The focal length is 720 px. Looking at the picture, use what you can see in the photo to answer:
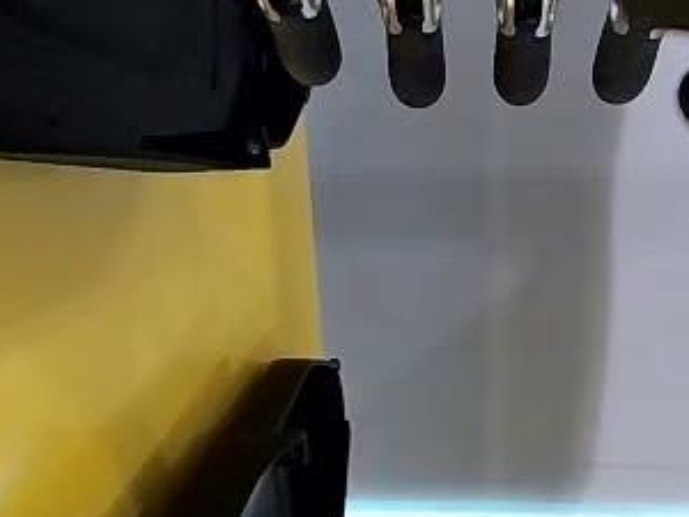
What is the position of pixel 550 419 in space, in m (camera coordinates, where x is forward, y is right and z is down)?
(0.849, 0.249, 0.195)

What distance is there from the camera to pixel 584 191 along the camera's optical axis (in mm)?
747

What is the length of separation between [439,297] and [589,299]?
0.171 metres

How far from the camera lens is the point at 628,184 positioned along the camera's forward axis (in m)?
0.737

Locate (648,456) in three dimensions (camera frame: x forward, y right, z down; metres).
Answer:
(0.843, 0.372, 0.243)

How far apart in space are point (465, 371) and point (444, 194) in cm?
21.9

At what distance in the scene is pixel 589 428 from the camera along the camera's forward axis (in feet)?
2.769

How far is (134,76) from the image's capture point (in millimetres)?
274

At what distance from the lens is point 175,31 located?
0.303 meters

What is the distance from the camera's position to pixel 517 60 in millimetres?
179

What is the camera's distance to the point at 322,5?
0.158 m

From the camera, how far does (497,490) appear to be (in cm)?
89.5

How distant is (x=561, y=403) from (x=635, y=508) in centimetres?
17.8

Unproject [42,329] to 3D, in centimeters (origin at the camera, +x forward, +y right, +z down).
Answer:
(25.0, -9.5, 2.3)

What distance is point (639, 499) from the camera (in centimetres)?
86.4

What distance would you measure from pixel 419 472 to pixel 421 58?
2.617ft
